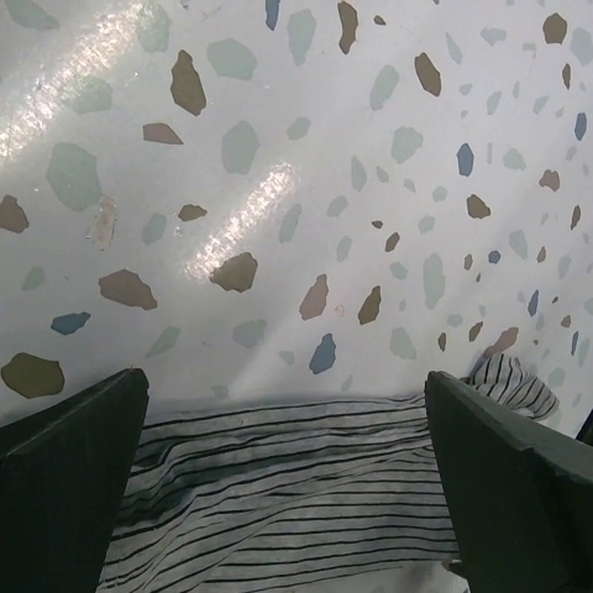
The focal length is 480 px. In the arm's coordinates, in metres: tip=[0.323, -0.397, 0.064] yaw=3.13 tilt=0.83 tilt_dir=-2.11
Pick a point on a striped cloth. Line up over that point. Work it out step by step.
Striped cloth: pixel (267, 497)
Spot straight below the gripper: (229, 345)
Gap right in the picture: about 0.008 m
Gap up in the picture: about -0.057 m
Picture right, in the arm's axes = (cos(yaw), sin(yaw)) = (cos(3.13), sin(3.13)) = (-1.000, 0.012)
Picture up, in the arm's axes = (-sin(yaw), cos(yaw)) = (-0.012, -1.000)
Move = gap right * picture right + gap up * picture up = 0.008 * (-1.000, 0.012) + (-0.057) * (-0.012, -1.000) = (-0.007, 0.057) m
Target = tip + move = (0.323, -0.397) + (-0.007, 0.057) = (0.316, -0.340) m
Length of the move = sqrt((-0.007)^2 + 0.057^2) = 0.057 m
Lined up before the move (within 0.02 m)? 0.057 >= 0.02, so no
